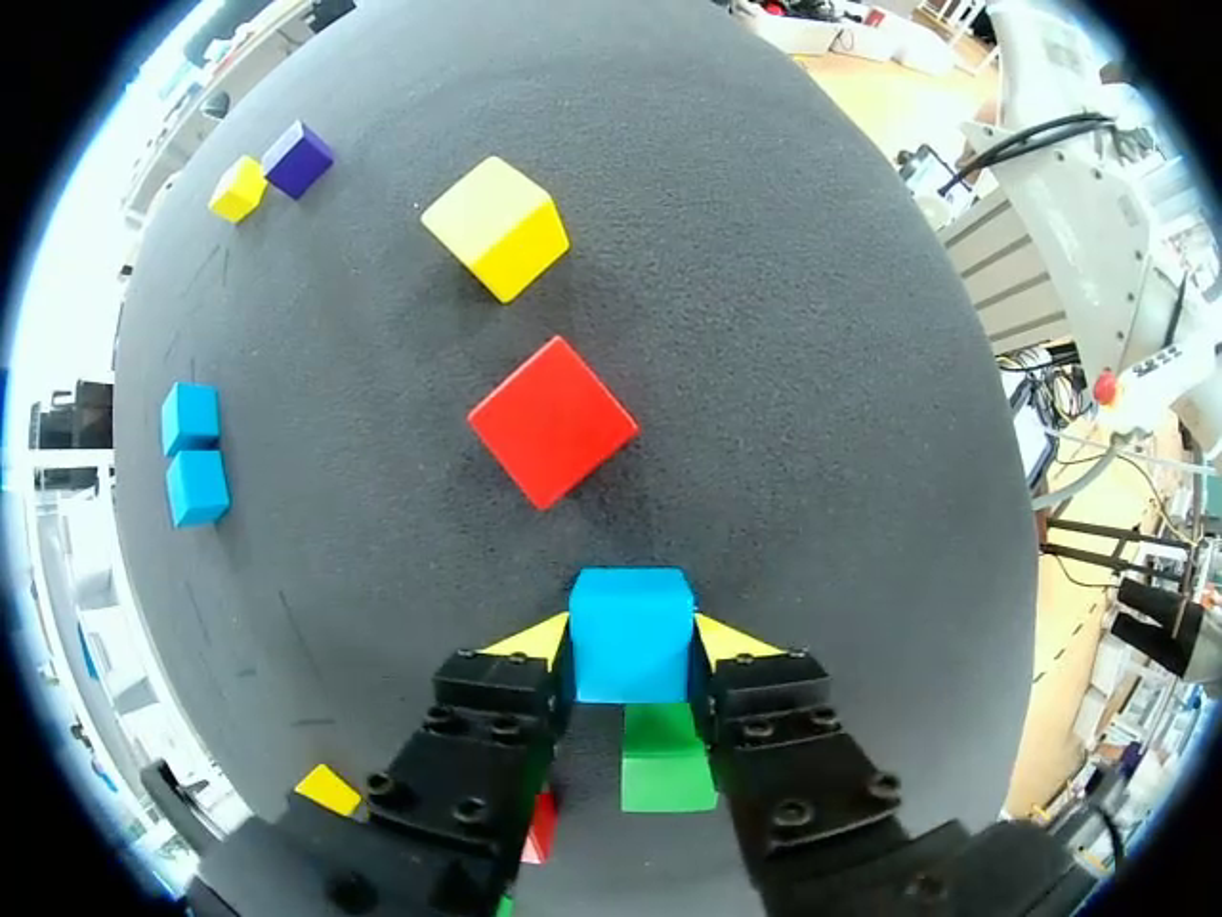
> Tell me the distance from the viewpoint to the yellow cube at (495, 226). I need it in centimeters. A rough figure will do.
9 centimeters
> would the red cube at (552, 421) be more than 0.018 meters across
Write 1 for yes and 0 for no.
1
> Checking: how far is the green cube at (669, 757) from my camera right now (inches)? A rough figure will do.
4 inches
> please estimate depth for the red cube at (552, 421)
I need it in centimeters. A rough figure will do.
9 centimeters
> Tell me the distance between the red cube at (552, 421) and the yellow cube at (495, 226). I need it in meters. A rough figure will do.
0.06 meters
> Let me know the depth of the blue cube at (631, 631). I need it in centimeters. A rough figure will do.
9 centimeters
